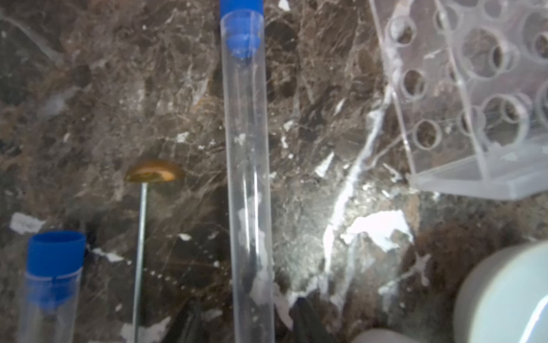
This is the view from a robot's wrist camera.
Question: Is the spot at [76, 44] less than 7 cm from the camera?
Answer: Nope.

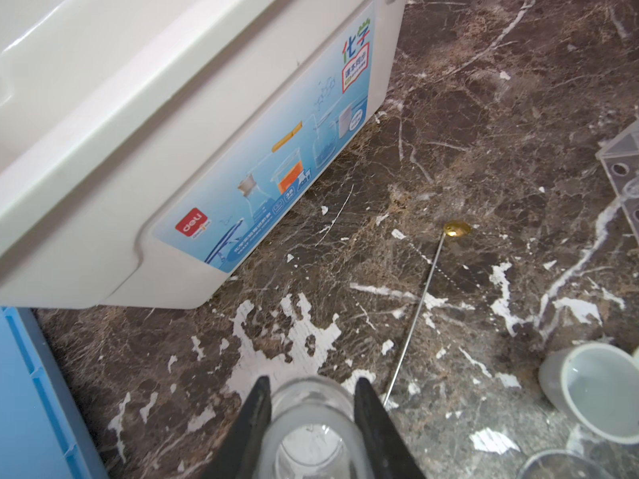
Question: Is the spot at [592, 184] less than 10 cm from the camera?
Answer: Nope.

